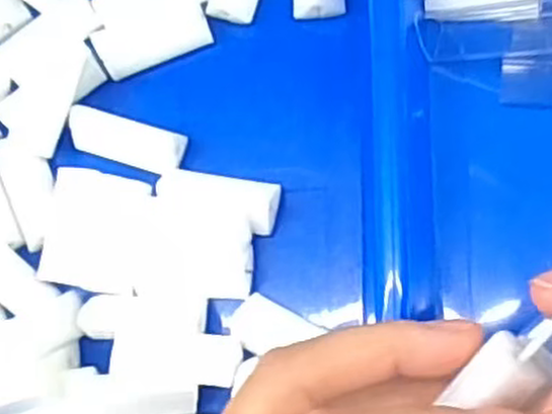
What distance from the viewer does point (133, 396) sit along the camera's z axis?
11.29 inches

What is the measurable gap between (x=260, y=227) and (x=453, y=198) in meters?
0.075

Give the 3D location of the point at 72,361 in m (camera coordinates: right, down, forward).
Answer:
(-0.078, 0.060, 0.307)

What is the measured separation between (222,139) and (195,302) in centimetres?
6.8

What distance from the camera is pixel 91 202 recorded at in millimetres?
310

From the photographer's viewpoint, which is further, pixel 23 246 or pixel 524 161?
pixel 23 246

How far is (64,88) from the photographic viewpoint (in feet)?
1.079

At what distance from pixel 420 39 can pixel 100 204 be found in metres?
0.141

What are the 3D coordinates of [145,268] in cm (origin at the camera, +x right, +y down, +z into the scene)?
(-5.1, 2.4, 30.9)

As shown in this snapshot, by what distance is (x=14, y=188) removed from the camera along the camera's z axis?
1.065ft

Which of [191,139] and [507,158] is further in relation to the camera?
[191,139]

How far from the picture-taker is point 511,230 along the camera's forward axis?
288 millimetres

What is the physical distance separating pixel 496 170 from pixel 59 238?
6.80 inches

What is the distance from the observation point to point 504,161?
0.959ft

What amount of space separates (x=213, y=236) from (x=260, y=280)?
0.025 m

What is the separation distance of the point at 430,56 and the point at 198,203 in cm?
10.9

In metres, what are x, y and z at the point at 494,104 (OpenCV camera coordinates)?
(0.086, -0.040, 0.296)

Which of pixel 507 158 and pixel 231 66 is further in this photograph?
pixel 231 66

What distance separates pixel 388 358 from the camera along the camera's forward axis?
0.192m

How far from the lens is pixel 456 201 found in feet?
0.964

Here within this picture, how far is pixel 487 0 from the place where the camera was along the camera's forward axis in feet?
0.979
